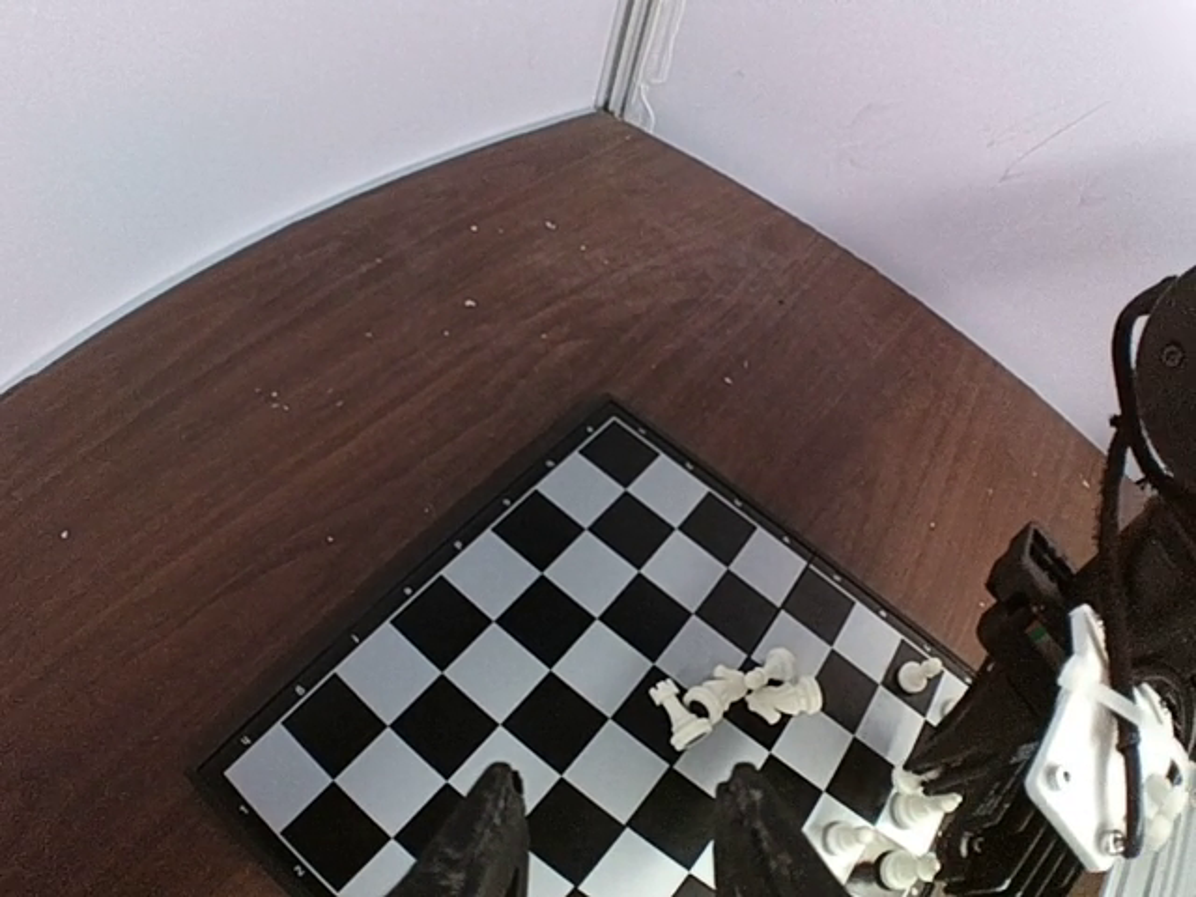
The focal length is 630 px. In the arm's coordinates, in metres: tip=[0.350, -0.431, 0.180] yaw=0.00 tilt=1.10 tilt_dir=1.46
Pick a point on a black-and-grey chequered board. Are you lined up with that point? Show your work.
Black-and-grey chequered board: at (617, 570)
Going straight down, the gripper lands at: (535, 846)
Offset right in the picture ≈ 0.028 m
Offset up in the picture ≈ 0.122 m
Picture right, in the arm's axes = (cos(yaw), sin(yaw)) = (cos(0.00), sin(0.00)) = (1.000, 0.000)
Picture up, in the arm's axes = (-sin(yaw), cos(yaw)) = (0.000, 1.000)
Move = offset right × picture right + offset up × picture up = 0.028 × (1.000, 0.000) + 0.122 × (0.000, 1.000) = (0.028, 0.122) m
Goal = tip + move = (0.350, -0.431) + (0.028, 0.122) = (0.378, -0.309) m
Distance to move = √(0.028² + 0.122²) = 0.125 m
Lined up (within 0.02 m)? 0.125 ≥ 0.02, so no
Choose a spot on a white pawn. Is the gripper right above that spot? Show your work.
White pawn: at (686, 724)
Going straight down, the gripper lands at: (535, 846)
Offset right in the picture ≈ 0.055 m
Offset up in the picture ≈ 0.049 m
Picture right, in the arm's axes = (cos(yaw), sin(yaw)) = (cos(0.00), sin(0.00)) = (1.000, 0.000)
Picture up, in the arm's axes = (-sin(yaw), cos(yaw)) = (0.000, 1.000)
Move = offset right × picture right + offset up × picture up = 0.055 × (1.000, 0.000) + 0.049 × (0.000, 1.000) = (0.055, 0.049) m
Goal = tip + move = (0.350, -0.431) + (0.055, 0.049) = (0.405, -0.382) m
Distance to move = √(0.055² + 0.049²) = 0.074 m
Lined up (within 0.02 m)? 0.074 ≥ 0.02, so no
